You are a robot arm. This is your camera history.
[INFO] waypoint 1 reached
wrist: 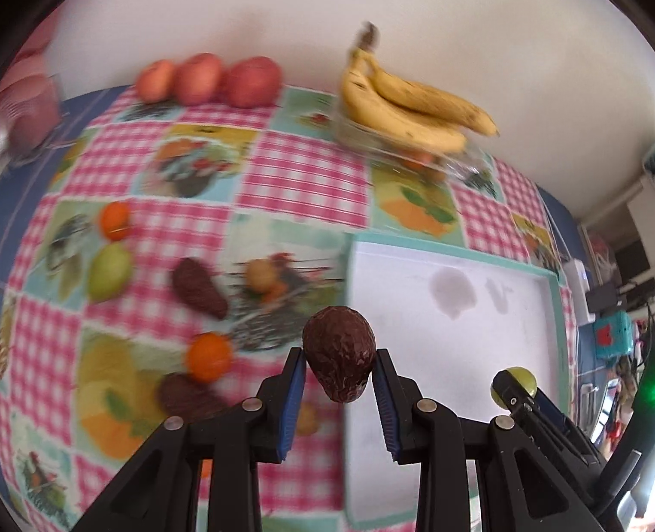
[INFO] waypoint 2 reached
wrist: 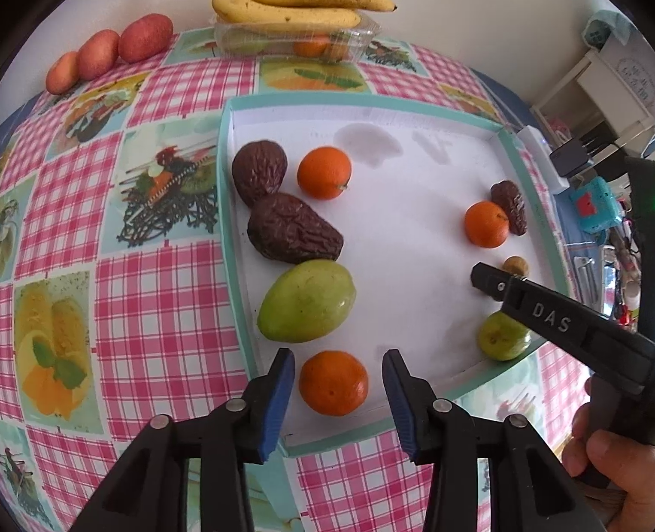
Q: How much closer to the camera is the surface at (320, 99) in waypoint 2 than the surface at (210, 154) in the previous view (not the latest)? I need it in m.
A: 0.061
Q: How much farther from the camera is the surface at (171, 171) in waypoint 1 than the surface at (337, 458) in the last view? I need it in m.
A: 0.091
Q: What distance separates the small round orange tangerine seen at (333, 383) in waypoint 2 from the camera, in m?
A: 0.116
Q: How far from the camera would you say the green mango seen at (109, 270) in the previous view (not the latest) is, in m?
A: 0.148
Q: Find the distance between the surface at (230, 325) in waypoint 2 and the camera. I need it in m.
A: 0.143
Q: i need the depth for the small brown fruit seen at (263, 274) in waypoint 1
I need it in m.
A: 0.185
